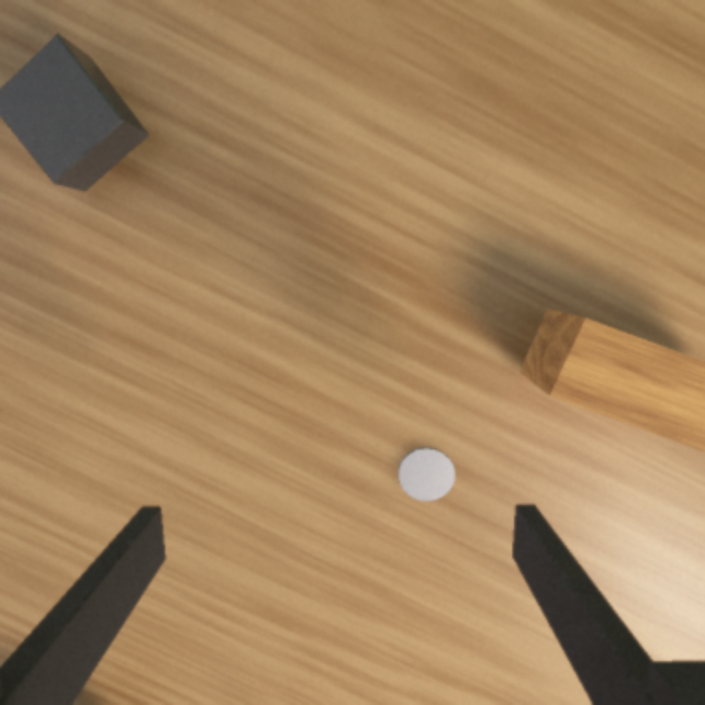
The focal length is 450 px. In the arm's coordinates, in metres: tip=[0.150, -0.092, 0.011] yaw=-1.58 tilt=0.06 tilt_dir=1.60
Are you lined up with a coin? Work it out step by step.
Coin: at (426, 474)
Going straight down, the gripper lands at: (351, 453)
Gap right in the image ≈ 0.032 m
Gap up in the image ≈ -0.008 m
Image right, in the arm's axes = (cos(yaw), sin(yaw)) = (cos(-1.58), sin(-1.58)) = (-0.009, -1.000)
Image up, in the arm's axes = (-sin(yaw), cos(yaw)) = (1.000, -0.009)
Move = gap right × image right + gap up × image up = 0.032 × (-0.009, -1.000) + (-0.008) × (1.000, -0.009) = (-0.008, -0.032) m
Target = tip + move = (0.150, -0.092) + (-0.008, -0.032) = (0.142, -0.124) m
Length of the move = √((-0.008)² + (-0.032)²) = 0.033 m
Lined up (within 0.02 m)? 0.033 ≥ 0.02, so no
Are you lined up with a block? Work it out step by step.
Block: at (639, 382)
Going straight down, the gripper lands at: (351, 453)
Gap right in the image ≈ 0.098 m
Gap up in the image ≈ 0.043 m
Image right, in the arm's axes = (cos(yaw), sin(yaw)) = (cos(-1.58), sin(-1.58)) = (-0.009, -1.000)
Image up, in the arm's axes = (-sin(yaw), cos(yaw)) = (1.000, -0.009)
Move = gap right × image right + gap up × image up = 0.098 × (-0.009, -1.000) + 0.043 × (1.000, -0.009) = (0.042, -0.098) m
Target = tip + move = (0.150, -0.092) + (0.042, -0.098) = (0.192, -0.190) m
Length of the move = √(0.042² + (-0.098)²) = 0.107 m
Lined up (within 0.02 m)? 0.107 ≥ 0.02, so no
